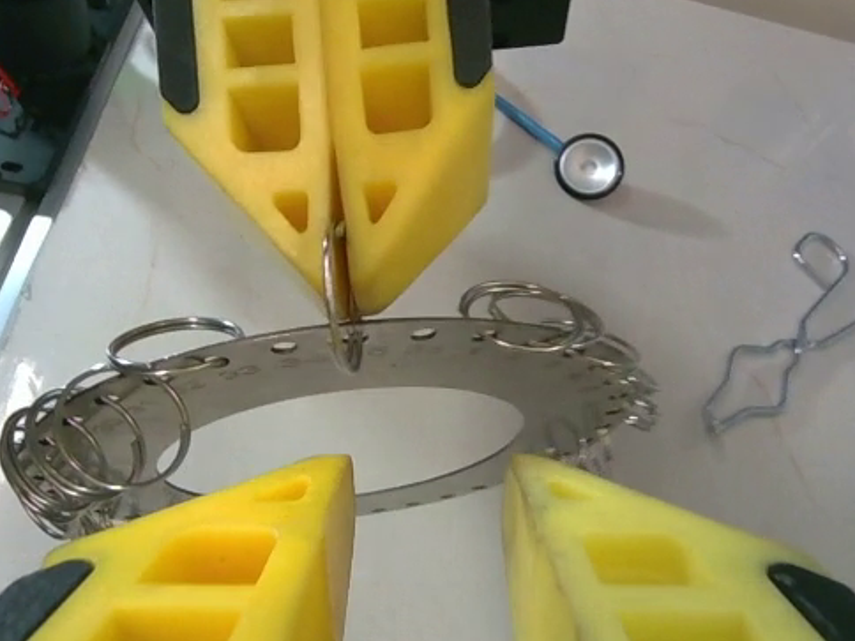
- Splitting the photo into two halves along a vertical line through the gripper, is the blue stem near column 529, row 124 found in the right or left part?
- right
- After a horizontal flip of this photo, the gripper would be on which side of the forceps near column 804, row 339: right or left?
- right
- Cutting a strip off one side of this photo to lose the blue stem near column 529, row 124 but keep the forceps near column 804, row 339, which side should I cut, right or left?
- left
